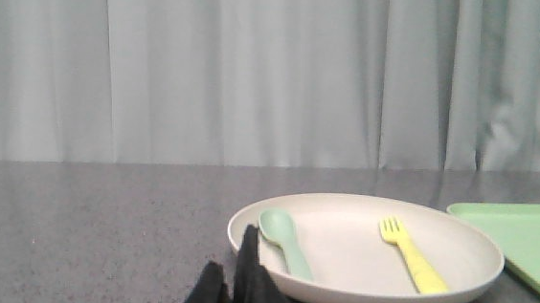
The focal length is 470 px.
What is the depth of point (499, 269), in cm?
34.4
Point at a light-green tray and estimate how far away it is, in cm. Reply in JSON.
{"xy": [514, 226], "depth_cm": 51.4}
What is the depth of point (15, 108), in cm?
75.8
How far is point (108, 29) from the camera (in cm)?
72.3
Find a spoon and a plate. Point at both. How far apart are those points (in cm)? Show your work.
Spoon: at (276, 226), depth ≈ 45.0 cm
Plate: at (361, 276), depth ≈ 39.6 cm
Gap across the image ≈ 7.7 cm
Depth gap = 45.0 - 39.6 = 5.4 cm
Total distance = sqrt(gap across the image^2 + depth gap^2) = sqrt(7.7^2 + 5.4^2) = 9.4 cm
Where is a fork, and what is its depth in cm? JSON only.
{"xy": [429, 283], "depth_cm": 35.6}
